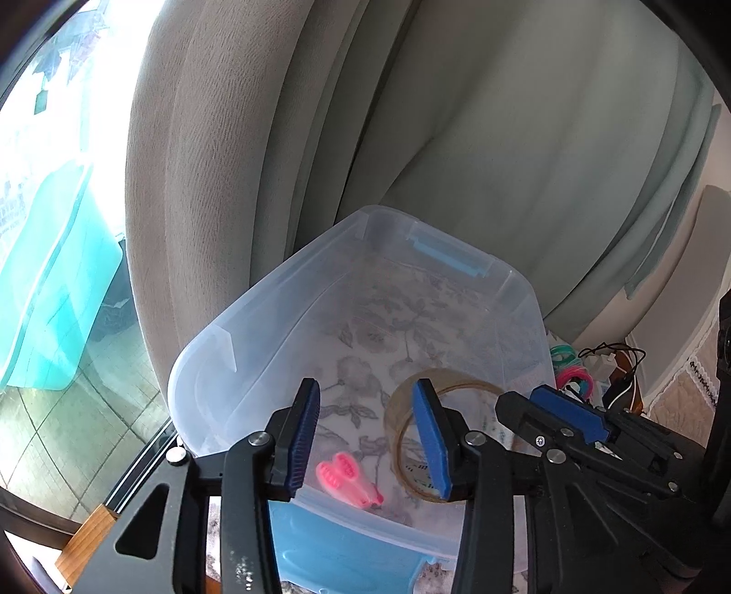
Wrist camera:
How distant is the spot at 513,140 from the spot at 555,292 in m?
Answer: 0.284 metres
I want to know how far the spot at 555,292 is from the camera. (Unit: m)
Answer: 0.432 metres
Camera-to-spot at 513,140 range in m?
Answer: 0.300 metres
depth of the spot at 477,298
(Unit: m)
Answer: 0.313 metres
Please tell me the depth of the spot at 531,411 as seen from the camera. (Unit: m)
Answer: 0.101 metres
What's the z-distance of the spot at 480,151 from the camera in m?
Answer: 0.329 metres
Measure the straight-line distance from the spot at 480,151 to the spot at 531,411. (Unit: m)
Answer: 0.369 metres
